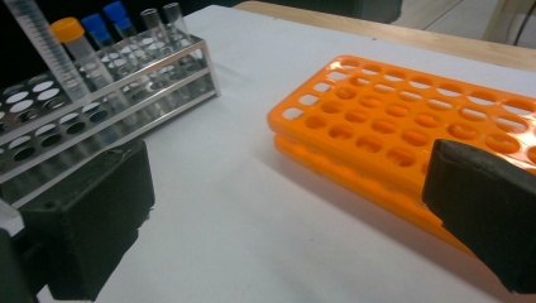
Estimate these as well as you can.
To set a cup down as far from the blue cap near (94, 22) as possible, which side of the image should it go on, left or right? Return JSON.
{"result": "right"}
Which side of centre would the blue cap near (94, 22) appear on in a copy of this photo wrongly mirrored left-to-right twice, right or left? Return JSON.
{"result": "left"}
